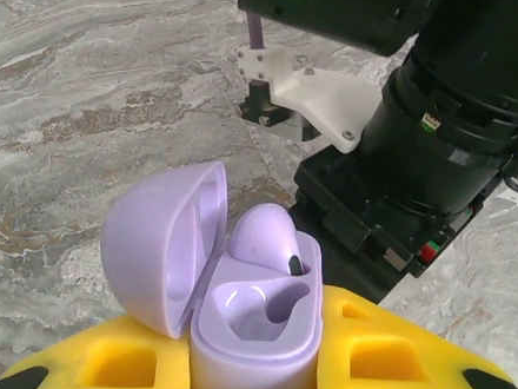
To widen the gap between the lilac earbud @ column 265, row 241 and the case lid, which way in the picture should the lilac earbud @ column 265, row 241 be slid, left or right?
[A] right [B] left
[A]
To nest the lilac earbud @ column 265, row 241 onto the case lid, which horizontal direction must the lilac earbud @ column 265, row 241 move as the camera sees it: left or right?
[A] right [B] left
[B]
